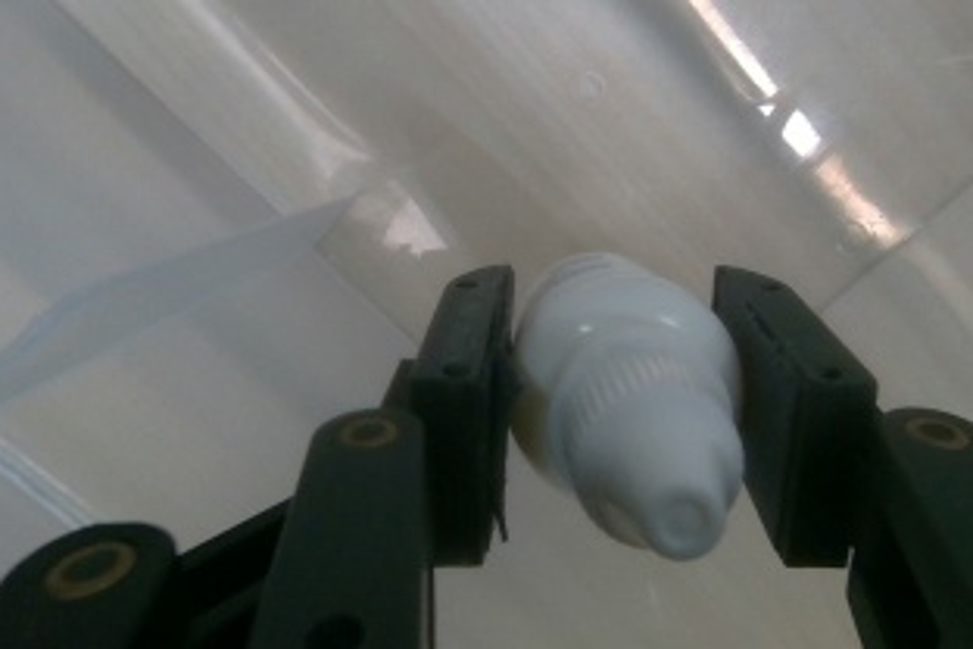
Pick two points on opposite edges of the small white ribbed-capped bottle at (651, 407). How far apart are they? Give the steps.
Actual size ≈ 2.8 cm
Edge pixels: (516, 407), (737, 407)
Size in pixels = 737 − 516 = 221 px
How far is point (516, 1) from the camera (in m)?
0.144
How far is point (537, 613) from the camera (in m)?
0.182
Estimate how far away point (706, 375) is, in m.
0.081
